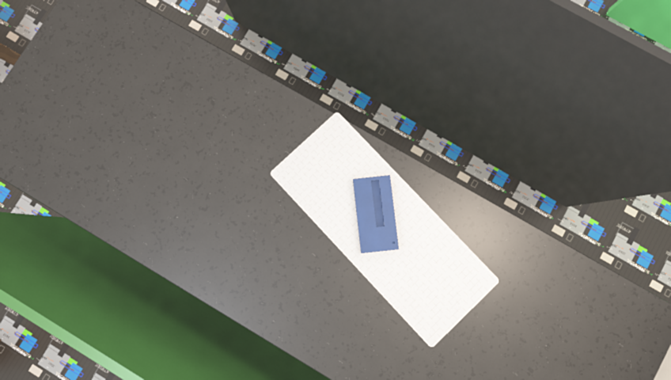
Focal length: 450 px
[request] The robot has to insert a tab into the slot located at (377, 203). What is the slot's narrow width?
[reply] 1.8cm
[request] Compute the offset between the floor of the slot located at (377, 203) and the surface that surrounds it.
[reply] 0.8cm
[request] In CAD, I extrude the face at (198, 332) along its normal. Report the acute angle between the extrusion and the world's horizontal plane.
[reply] 0 degrees
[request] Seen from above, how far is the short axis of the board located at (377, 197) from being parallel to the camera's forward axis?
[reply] 84 degrees
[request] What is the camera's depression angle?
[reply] 84 degrees
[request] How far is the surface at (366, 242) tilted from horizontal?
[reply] 0 degrees
